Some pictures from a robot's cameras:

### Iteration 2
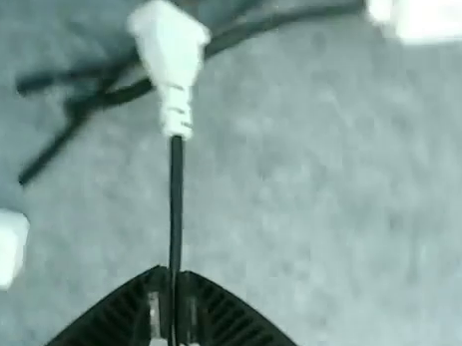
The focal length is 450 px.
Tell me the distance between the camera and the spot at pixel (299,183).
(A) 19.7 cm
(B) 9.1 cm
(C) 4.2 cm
A
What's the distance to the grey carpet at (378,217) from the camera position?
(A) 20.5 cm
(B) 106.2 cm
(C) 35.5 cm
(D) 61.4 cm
A
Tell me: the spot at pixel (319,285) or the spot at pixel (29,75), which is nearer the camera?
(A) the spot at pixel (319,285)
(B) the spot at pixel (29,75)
B
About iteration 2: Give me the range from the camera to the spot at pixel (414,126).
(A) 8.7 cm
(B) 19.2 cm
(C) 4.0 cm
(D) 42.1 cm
B

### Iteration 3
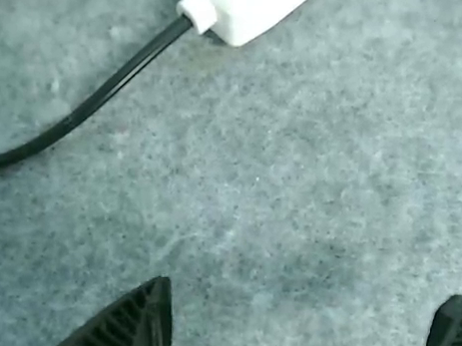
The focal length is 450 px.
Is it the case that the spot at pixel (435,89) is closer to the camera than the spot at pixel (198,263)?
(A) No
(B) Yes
A
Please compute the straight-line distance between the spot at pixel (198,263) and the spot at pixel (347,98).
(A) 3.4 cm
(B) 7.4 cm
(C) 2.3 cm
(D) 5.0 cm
B
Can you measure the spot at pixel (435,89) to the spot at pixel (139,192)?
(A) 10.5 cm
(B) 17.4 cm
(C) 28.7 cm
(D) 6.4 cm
A
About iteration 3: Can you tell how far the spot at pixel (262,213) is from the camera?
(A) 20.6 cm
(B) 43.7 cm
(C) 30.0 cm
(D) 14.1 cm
D
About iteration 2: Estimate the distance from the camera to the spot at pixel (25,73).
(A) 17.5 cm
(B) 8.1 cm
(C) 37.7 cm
A
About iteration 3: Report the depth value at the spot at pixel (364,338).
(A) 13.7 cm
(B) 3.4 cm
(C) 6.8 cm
A
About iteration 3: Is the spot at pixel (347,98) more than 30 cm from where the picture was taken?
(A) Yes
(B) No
B
